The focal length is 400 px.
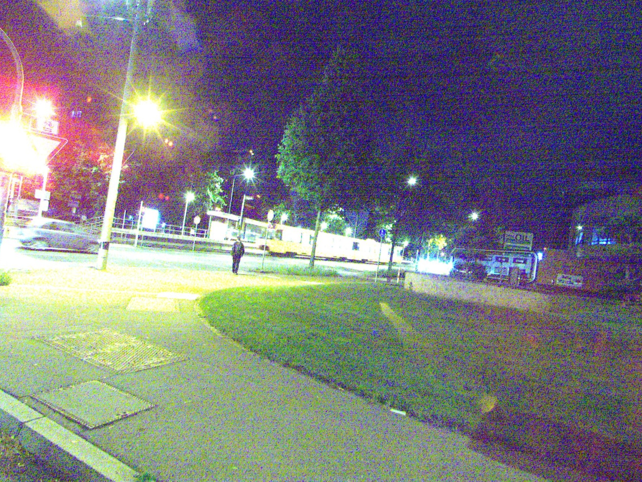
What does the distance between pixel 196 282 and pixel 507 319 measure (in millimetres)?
9045

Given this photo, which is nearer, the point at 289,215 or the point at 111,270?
the point at 111,270

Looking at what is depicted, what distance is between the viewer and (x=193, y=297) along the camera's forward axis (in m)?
9.18

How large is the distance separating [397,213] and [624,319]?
28.8 m

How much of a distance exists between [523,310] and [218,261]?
22386 millimetres

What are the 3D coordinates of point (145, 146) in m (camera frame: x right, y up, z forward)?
(-30.85, 15.92, 68.90)

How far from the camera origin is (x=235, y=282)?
13688 mm

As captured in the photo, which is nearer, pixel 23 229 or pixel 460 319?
pixel 460 319

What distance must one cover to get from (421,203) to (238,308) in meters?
29.8

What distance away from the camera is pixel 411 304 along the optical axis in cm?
707

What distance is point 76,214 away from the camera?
59724 mm

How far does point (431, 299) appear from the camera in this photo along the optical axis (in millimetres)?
7354

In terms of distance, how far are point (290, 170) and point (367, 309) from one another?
1927 cm

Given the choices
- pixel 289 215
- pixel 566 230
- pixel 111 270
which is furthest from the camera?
pixel 289 215

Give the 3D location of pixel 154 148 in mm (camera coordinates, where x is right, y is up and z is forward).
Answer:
(-29692, 15798, 69721)

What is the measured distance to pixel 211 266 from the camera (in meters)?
22.5

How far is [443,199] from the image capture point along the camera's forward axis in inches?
1441

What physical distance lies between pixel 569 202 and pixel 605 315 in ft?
187

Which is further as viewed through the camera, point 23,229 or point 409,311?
point 23,229

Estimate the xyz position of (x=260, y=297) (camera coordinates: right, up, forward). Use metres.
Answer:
(-1.39, -1.23, 8.94)

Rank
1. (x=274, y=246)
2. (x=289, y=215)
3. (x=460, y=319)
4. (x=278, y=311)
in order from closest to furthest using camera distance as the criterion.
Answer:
(x=460, y=319) < (x=278, y=311) < (x=274, y=246) < (x=289, y=215)

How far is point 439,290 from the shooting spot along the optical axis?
815 cm

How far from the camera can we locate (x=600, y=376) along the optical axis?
4845 millimetres
